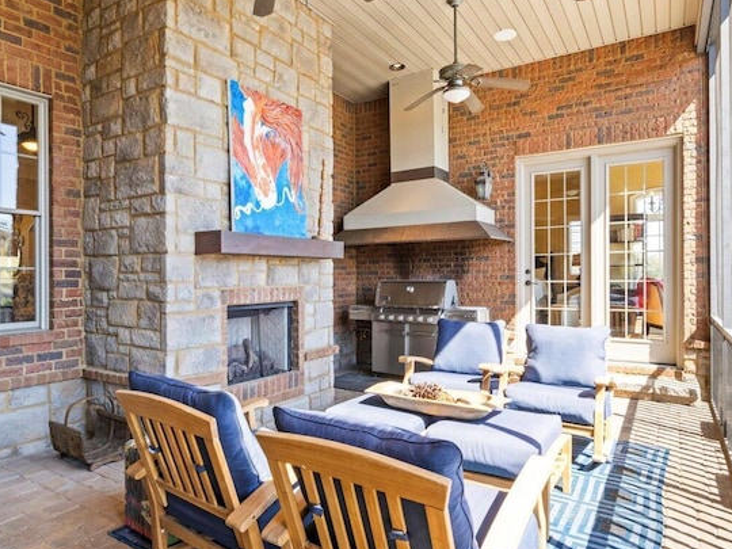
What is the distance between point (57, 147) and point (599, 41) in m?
5.36

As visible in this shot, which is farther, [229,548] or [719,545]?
[719,545]

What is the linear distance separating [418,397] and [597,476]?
1196 millimetres

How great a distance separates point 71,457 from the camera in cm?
335

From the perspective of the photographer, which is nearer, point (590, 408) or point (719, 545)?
point (719, 545)

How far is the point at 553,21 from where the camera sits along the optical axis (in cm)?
500

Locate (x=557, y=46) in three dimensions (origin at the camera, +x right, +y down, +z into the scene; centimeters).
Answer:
(208, -248, 561)

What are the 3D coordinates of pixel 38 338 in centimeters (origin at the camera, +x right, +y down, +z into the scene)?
(-236, 46, 356)

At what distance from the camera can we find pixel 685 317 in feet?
17.3

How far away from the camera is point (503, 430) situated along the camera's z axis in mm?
2735

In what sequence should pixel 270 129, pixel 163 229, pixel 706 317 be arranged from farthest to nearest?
pixel 706 317 → pixel 270 129 → pixel 163 229

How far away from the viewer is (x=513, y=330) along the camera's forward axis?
619 cm

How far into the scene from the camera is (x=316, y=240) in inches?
174

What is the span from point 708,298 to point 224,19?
5143 millimetres

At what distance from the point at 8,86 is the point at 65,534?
2995mm

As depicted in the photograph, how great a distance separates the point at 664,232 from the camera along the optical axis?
5.52m

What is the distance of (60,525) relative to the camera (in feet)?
8.18

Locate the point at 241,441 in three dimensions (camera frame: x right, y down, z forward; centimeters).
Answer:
(-45, 61, 183)

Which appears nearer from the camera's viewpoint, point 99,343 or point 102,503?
point 102,503

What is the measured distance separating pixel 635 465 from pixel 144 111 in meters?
4.04

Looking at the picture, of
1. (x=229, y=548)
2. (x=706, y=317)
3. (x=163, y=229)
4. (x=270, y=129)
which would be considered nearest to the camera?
(x=229, y=548)

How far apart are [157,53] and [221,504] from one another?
115 inches

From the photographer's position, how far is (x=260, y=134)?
4066 mm
